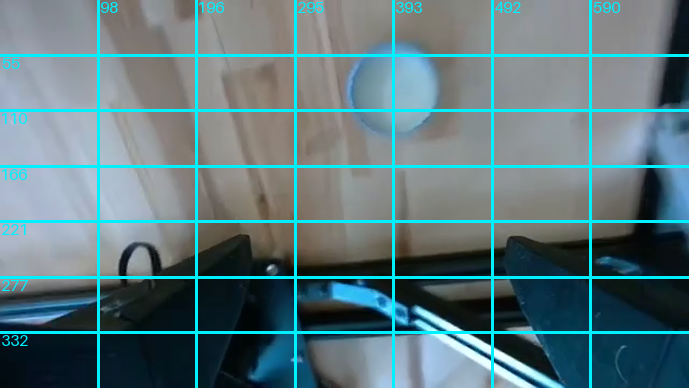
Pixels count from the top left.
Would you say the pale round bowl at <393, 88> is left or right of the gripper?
Easy: right.
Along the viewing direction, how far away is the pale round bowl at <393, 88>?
The camera is 9.3 inches from the pale round bowl at <393, 88>.
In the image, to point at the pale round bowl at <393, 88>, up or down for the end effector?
That's a move up.
